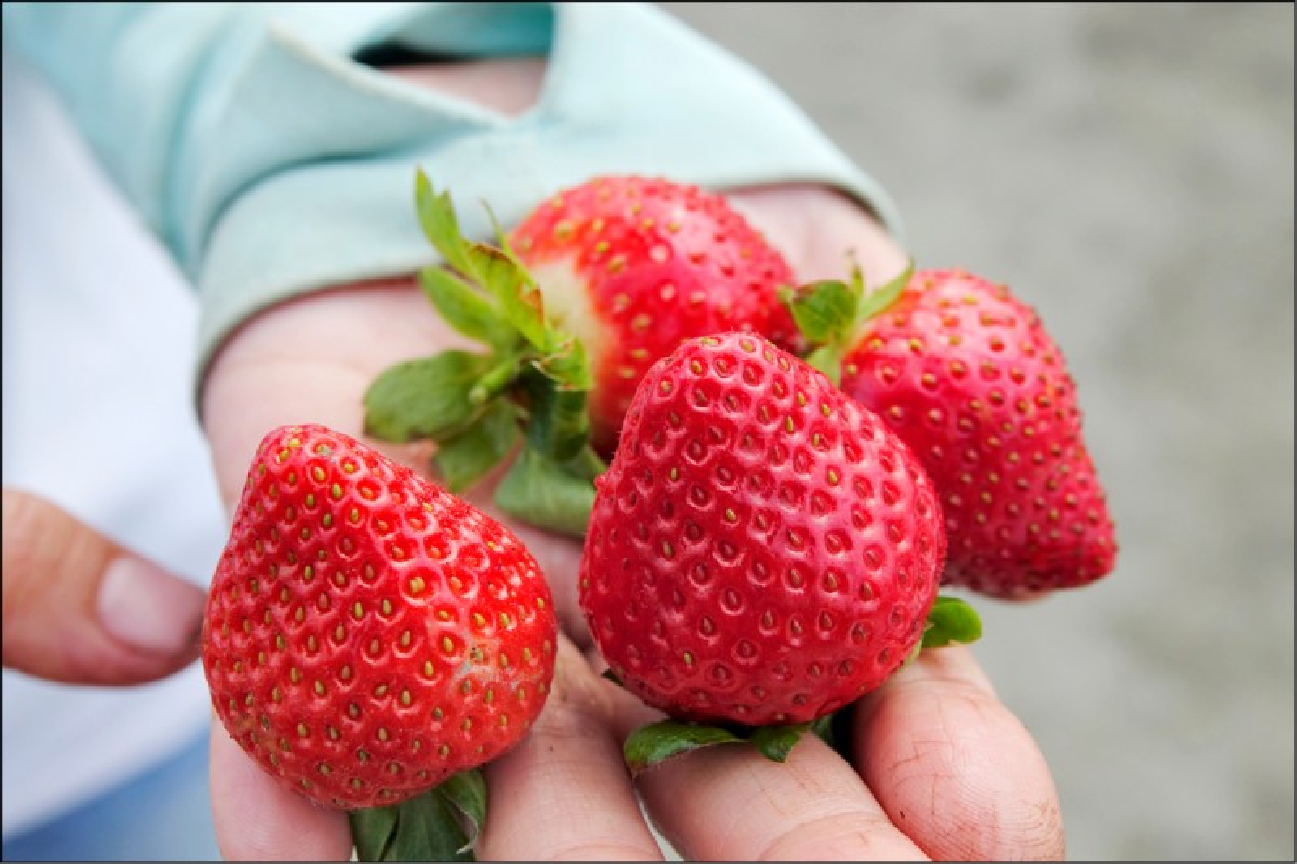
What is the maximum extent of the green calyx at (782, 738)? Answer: 4.1 centimeters or so.
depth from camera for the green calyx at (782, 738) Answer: 22.9 centimeters.
